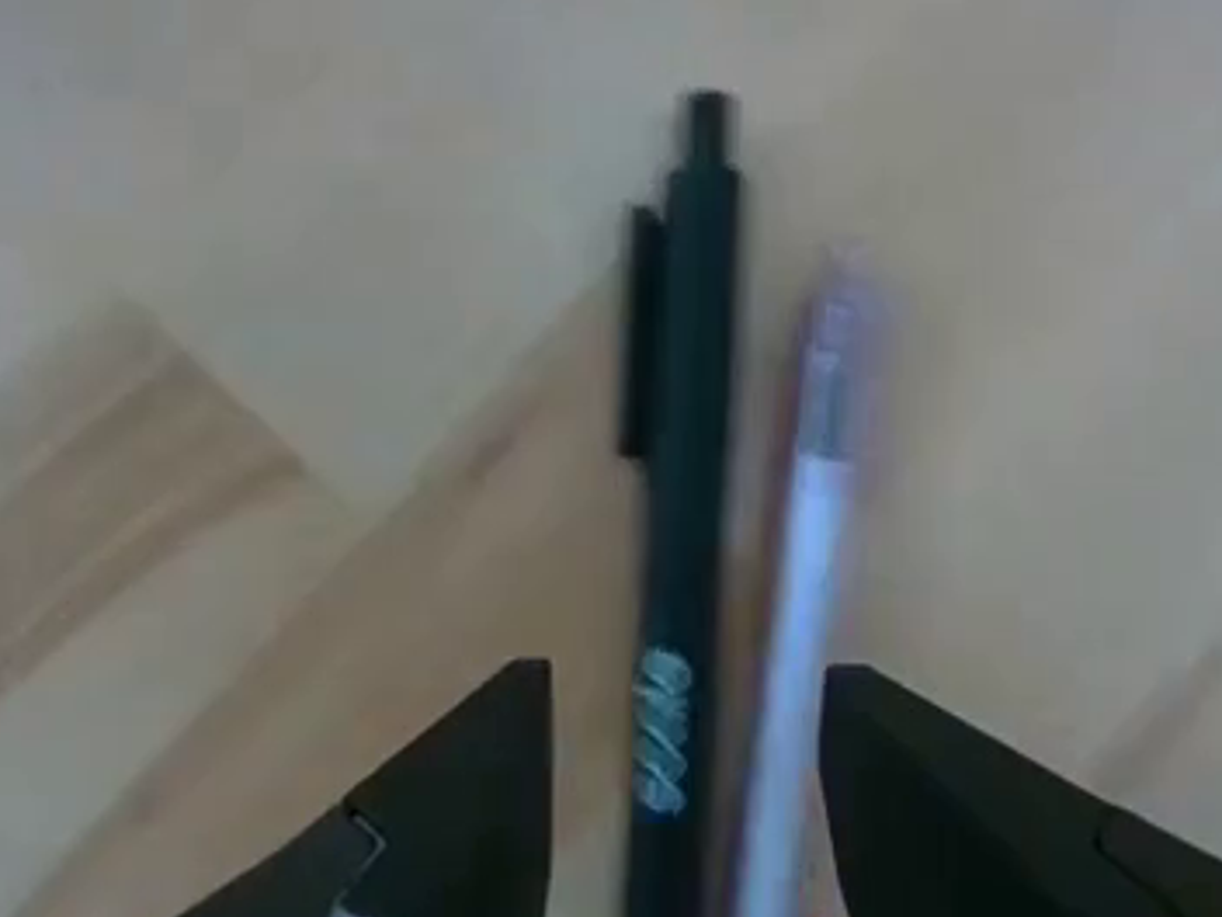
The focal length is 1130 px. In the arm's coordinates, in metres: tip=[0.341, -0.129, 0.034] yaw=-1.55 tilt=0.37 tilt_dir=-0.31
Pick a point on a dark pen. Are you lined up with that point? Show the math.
Dark pen: pixel (671, 661)
Going straight down, the gripper lands at: (652, 683)
Gap right in the picture ~ 0.002 m
Gap up in the picture ~ 0.002 m
Picture right, in the arm's axes = (cos(yaw), sin(yaw)) = (cos(-1.55), sin(-1.55)) = (0.021, -1.000)
Picture up, in the arm's axes = (-sin(yaw), cos(yaw)) = (1.000, 0.021)
Move = gap right * picture right + gap up * picture up = 0.002 * (0.021, -1.000) + 0.002 * (1.000, 0.021) = (0.002, -0.002) m
Target = tip + move = (0.341, -0.129) + (0.002, -0.002) = (0.343, -0.131) m
Distance to move = sqrt(0.002**2 + (-0.002)**2) = 0.003 m
Lined up (within 0.02 m)? 0.003 < 0.02, so yes
